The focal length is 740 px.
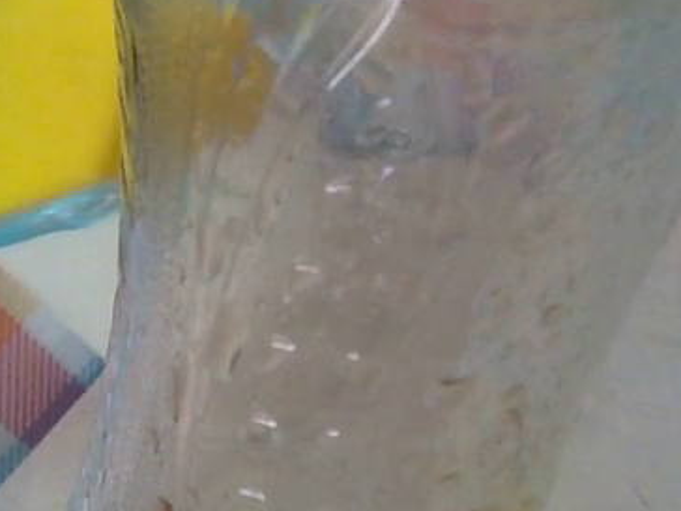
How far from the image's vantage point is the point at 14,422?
732 millimetres

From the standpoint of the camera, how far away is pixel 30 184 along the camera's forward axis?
11.8 centimetres

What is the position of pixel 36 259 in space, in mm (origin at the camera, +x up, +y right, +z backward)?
(-2, -183, -425)

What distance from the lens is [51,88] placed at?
11.3 centimetres

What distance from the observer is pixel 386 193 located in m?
0.076

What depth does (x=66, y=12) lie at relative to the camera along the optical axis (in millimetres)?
110

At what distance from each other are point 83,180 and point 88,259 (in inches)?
12.86

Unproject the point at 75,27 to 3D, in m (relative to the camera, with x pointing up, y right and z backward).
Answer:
(0.035, -0.040, -0.111)

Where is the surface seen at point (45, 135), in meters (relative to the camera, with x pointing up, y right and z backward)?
(0.019, -0.047, -0.115)

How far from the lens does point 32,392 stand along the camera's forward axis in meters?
0.743

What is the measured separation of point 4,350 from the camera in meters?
0.716

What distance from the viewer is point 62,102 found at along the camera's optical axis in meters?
0.114

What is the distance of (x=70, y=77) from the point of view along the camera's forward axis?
0.369ft

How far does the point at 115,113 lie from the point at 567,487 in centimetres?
37.6
